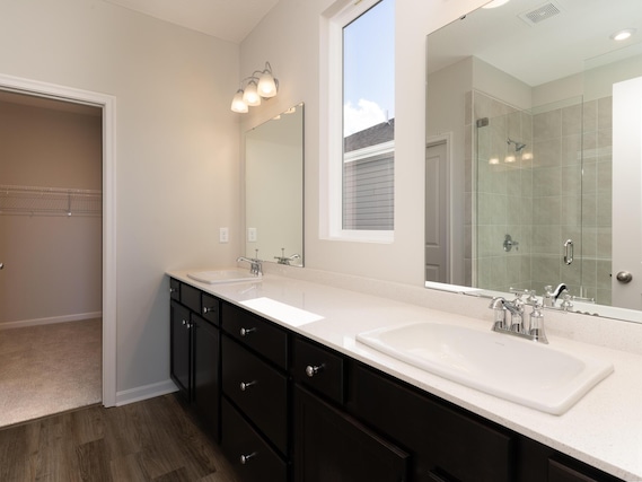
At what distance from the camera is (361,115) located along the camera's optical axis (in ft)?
6.47

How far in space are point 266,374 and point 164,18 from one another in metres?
2.52

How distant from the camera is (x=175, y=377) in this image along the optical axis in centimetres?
245

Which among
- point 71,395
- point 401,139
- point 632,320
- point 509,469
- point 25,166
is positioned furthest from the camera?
point 25,166

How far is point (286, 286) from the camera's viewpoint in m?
2.01

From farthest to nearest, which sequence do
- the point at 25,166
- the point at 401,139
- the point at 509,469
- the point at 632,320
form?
the point at 25,166 → the point at 401,139 → the point at 632,320 → the point at 509,469

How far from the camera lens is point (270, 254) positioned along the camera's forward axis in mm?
2538

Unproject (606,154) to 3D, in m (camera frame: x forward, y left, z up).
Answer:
(1.02, -0.82, 0.25)

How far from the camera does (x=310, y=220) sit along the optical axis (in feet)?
7.13

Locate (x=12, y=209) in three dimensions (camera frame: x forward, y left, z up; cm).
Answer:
(408, 346, 35)

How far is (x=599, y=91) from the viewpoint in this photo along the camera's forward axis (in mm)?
1035

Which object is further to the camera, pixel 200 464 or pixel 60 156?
pixel 60 156

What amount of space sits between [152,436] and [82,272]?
3.25 m

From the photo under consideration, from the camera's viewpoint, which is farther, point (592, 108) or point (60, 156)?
point (60, 156)

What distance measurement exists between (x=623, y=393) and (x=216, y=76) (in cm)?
296

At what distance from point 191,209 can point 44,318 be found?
117 inches

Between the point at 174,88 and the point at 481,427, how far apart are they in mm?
2768

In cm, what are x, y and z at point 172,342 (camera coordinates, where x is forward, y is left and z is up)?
(251, 103, -71)

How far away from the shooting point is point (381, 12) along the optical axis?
185cm

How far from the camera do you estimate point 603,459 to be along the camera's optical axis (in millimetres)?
509

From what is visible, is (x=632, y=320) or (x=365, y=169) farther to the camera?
(x=365, y=169)

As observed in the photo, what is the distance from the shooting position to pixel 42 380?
8.81 feet

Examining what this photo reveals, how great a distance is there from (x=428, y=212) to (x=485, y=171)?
10.4 inches
